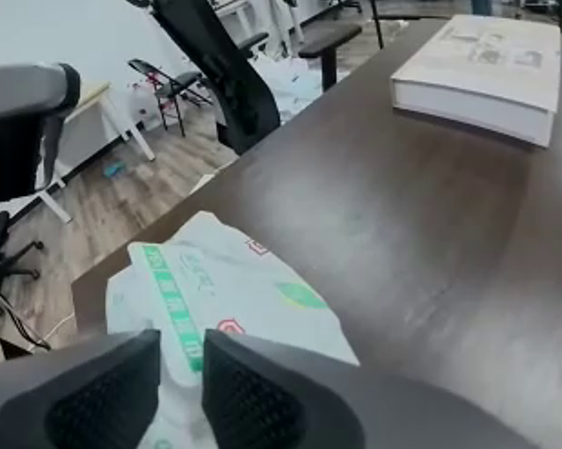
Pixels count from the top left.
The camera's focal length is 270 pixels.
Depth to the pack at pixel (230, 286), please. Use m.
0.16
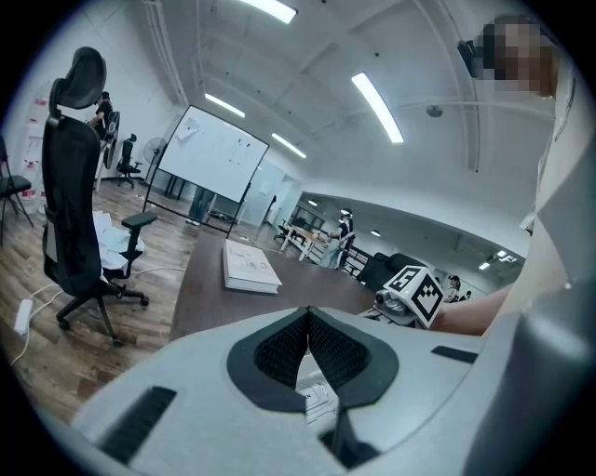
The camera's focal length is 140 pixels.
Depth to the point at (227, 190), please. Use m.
1.66
